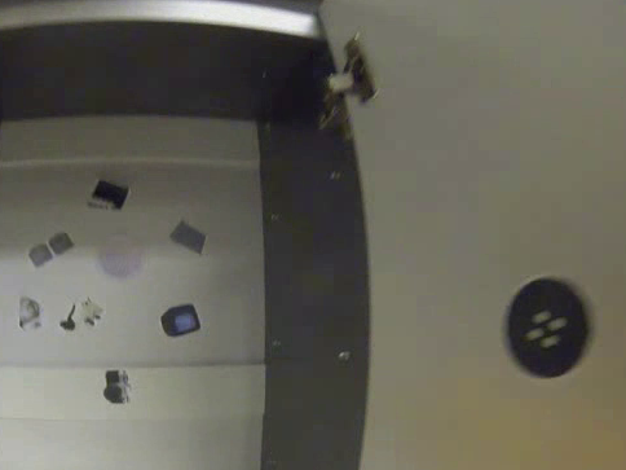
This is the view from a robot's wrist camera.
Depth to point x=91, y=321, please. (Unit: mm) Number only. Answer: 432
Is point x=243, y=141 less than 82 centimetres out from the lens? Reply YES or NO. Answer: YES.
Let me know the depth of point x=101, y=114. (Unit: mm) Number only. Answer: 486
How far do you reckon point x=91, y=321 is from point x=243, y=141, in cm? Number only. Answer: 33.7
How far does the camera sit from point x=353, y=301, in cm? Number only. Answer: 32.9
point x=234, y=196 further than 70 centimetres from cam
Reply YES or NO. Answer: NO.
